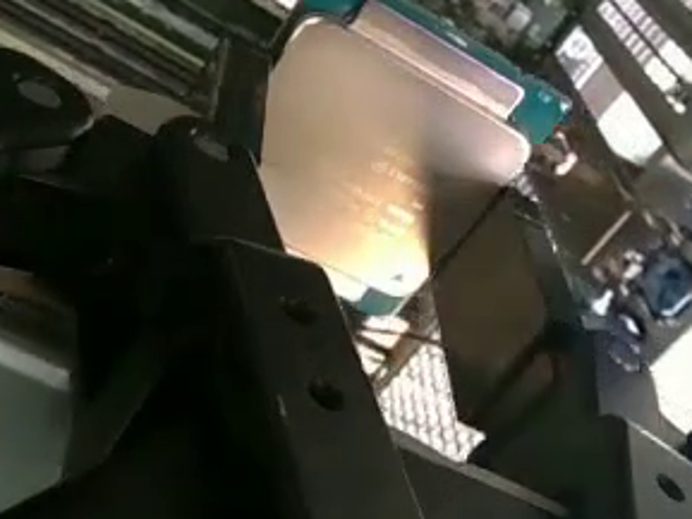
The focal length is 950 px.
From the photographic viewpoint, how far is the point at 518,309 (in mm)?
135

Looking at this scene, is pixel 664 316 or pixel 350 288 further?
pixel 664 316

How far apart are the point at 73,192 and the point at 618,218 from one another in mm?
180

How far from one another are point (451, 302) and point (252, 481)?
0.273 ft

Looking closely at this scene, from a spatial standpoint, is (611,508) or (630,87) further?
(630,87)

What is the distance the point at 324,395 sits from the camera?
0.081 m

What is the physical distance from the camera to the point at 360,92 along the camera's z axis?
14.2 centimetres

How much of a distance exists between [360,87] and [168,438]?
0.076m

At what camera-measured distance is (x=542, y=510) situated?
0.091 m

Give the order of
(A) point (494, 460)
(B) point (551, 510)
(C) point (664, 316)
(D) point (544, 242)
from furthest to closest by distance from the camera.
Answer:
(C) point (664, 316), (D) point (544, 242), (A) point (494, 460), (B) point (551, 510)

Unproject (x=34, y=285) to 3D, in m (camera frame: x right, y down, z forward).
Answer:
(-0.033, 0.003, 0.101)

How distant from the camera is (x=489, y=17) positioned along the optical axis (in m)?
0.328

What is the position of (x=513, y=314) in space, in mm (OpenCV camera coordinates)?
(24, 8, 135)

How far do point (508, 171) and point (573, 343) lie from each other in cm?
3.7

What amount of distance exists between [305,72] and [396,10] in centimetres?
1.7

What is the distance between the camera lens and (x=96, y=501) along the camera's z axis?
72mm

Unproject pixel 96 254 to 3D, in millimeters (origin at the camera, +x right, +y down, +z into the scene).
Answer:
(-28, -1, 105)

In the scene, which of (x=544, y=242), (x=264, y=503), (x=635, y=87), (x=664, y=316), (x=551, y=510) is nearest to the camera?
(x=264, y=503)

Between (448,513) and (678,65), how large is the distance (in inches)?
8.15

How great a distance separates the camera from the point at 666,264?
250 mm

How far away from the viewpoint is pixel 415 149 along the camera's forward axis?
14.7 centimetres

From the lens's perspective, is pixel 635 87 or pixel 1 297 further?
pixel 635 87

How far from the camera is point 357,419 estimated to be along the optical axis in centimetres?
7.9
